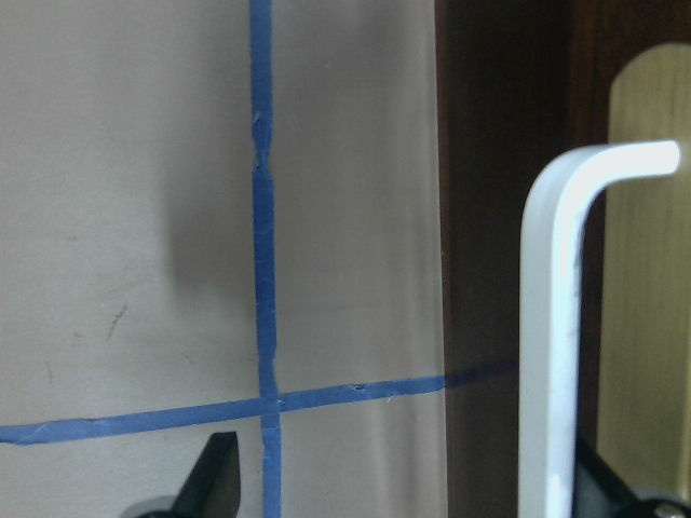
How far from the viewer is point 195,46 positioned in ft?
0.745

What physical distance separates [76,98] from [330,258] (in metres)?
0.137

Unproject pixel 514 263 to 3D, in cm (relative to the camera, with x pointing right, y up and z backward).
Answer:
(6.8, -0.1, -20.5)

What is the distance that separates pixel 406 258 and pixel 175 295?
121 mm

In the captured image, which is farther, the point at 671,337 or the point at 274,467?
the point at 274,467

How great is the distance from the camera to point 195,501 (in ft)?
0.365

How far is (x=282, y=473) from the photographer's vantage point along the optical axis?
0.905 ft

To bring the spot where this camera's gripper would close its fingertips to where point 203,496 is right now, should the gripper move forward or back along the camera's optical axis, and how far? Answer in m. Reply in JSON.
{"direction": "back", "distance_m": 0.046}

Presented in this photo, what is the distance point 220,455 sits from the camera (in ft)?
0.427

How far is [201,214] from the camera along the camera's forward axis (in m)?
0.241

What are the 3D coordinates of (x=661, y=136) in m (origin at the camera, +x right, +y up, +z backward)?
(0.082, 0.033, -0.130)

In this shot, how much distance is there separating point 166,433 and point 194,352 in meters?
0.045

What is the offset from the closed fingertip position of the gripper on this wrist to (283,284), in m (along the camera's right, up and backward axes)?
(-0.046, 0.045, -0.097)

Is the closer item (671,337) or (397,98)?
(671,337)

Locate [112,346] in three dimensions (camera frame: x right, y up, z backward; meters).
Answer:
(-0.113, -0.041, -0.240)

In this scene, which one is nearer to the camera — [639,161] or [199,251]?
[639,161]

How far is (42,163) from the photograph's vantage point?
0.718ft

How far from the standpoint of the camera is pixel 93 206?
227mm

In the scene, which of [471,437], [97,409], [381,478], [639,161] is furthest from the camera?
[381,478]

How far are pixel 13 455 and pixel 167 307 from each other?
0.329 feet

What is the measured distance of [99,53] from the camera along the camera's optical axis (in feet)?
0.713

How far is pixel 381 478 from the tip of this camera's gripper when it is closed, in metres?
0.150

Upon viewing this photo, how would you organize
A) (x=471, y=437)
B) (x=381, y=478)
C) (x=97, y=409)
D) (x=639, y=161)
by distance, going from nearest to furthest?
1. (x=639, y=161)
2. (x=97, y=409)
3. (x=471, y=437)
4. (x=381, y=478)

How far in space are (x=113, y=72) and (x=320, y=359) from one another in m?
0.170

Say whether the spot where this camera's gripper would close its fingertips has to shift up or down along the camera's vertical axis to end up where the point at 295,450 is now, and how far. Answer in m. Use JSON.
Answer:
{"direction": "down", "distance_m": 0.047}

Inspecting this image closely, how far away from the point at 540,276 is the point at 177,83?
180mm

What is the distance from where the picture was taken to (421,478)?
30.0 cm
